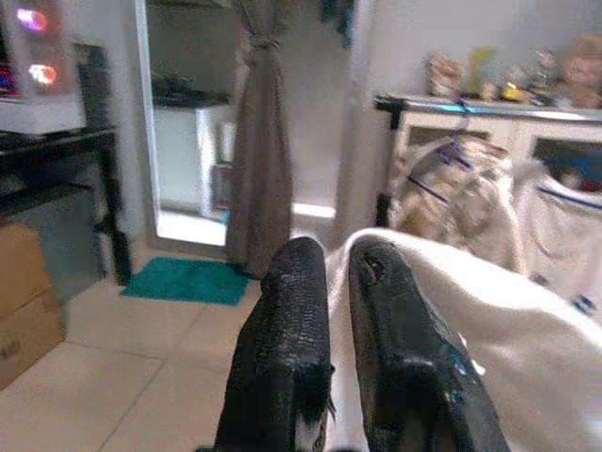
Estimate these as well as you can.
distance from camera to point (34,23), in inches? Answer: Estimated at 37.3 in.
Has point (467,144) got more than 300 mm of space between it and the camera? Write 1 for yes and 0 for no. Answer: 1
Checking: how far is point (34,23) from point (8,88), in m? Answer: My estimate is 0.178 m.
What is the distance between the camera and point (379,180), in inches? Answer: Close to 27.4 in.
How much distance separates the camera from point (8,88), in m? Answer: That's 0.972 m.
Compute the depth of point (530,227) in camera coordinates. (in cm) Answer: Looks like 73.4 cm.
